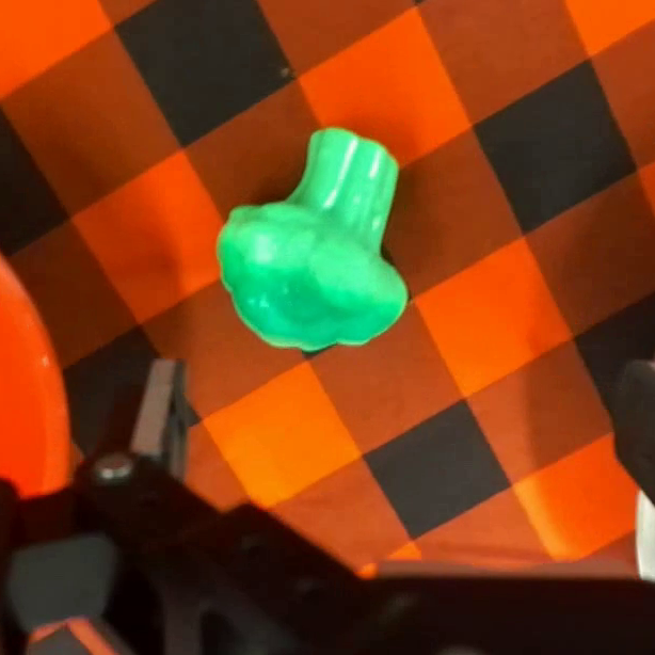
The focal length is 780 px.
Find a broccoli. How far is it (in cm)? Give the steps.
Position in the image: (315, 286)
Edge pixels: (304, 171), (317, 349)
Apparent size = √((317 - 304)² + (349 - 171)²) = 178 px
Real size ≈ 5.0 cm
Distance from the camera = focal length · real size / apparent size = 780 · 5.0 / 178 = 21.9 cm
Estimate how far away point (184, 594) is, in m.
0.094
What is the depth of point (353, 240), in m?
0.204
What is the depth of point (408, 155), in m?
0.243
